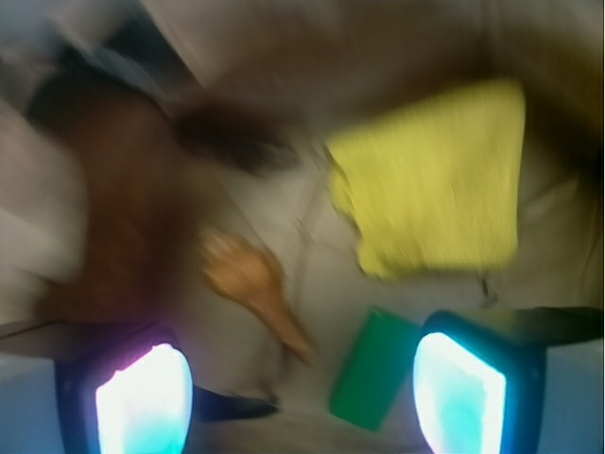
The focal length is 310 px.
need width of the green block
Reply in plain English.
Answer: The true width of the green block is 31 mm.
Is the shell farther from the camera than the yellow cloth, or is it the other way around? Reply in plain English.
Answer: When the shell and the yellow cloth are compared by camera distance, the farther is the shell.
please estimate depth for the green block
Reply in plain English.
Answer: The green block is at a depth of 161 mm.
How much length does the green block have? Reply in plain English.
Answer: From one end to the other, the green block is roughly 63 mm.
